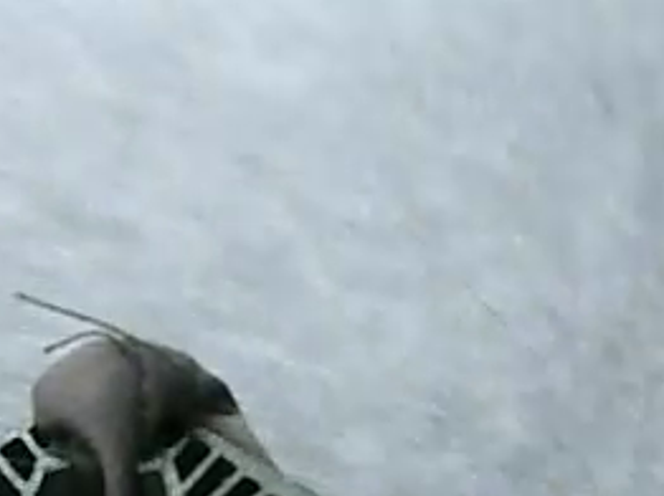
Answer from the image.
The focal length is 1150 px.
The spot at pixel (x=277, y=434) closer than 48 cm to the lens? True or false? true
What's the range from the camera to the spot at pixel (x=541, y=396)? Roughly 35.8 cm.
Need depth of the spot at pixel (x=302, y=120) from the camera. Estimated at 43.2 cm.
What distance separates the spot at pixel (x=191, y=191) from the camera? 42.1 cm, roughly.
Does the spot at pixel (x=72, y=79) or the spot at pixel (x=548, y=254) sit farther from the camera? The more distant is the spot at pixel (x=72, y=79).
